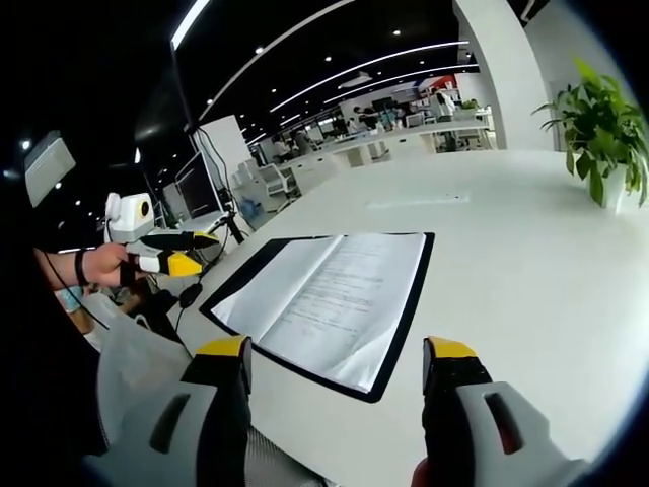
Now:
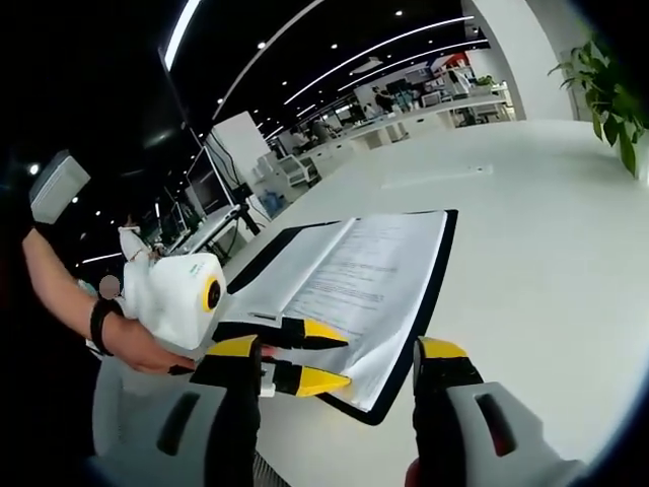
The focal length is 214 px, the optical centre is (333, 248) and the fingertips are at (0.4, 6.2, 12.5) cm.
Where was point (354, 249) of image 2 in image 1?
[344, 262]
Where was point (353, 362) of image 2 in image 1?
[351, 353]
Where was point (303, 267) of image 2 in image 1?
[297, 276]
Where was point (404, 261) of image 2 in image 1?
[388, 274]
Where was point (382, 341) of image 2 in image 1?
[375, 336]
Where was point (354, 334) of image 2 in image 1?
[350, 330]
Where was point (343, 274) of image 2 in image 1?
[335, 283]
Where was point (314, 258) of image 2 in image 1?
[307, 268]
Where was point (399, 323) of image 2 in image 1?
[388, 322]
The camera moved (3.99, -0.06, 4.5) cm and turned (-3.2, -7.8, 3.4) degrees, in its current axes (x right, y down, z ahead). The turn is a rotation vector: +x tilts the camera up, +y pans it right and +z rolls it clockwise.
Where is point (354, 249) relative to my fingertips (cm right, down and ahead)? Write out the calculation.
Match in image 1: (344, 262)
Lens distortion: small
Without the rotation = (344, 262) rotated by (3.2, 7.8, -3.4) degrees = (374, 249)
Parallax in x = 374 − 354 = 20 px
Pixels from centre = 374 − 333 = 41 px
Depth = (focal length × move right − pixels from centre × move ahead) ÷ parallax = (214 × 3.99 − 41 × 4.5) ÷ 20 = (853.86 − 184.5) ÷ 20 = 669.36 ÷ 20 = 33.5 cm
Right of the camera = (x − centre x) × depth ÷ focal length = (354 − 333) × 33.5 ÷ 214 = 3.3 cm
Down from the camera = (y − centre y) × depth ÷ focal length = (249 − 248) × 33.5 ÷ 214 = 0.2 cm
Offset = (right, down, depth) − fingertips = (3.3, 0.2, 33.5) − (0.4, 6.2, 12.5) = (2.9, -6.0, 21.0) cm
Is that point where the fingertips would close? no
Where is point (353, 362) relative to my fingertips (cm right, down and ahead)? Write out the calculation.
Match in image 1: (351, 353)
Lens distortion: small
Without the rotation = (351, 353) rotated by (3.2, 7.8, -3.4) degrees = (386, 339)
Parallax in x = 386 − 353 = 33 px
Pixels from centre = 386 − 333 = 53 px
Depth = (focal length × move right − pixels from centre × move ahead) ÷ parallax = (214 × 3.99 − 53 × 4.5) ÷ 33 = (853.86 − 238.5) ÷ 33 = 615.36 ÷ 33 = 18.6 cm
Right of the camera ≈ 2.0 cm
Down from the camera ≈ 11.0 cm
Offset = (right, down, depth) − fingertips = (2.0, 11.0, 18.6) − (0.4, 6.2, 12.5) = (1.6, 4.8, 6.1) cm
Is that point where the fingertips would close? no
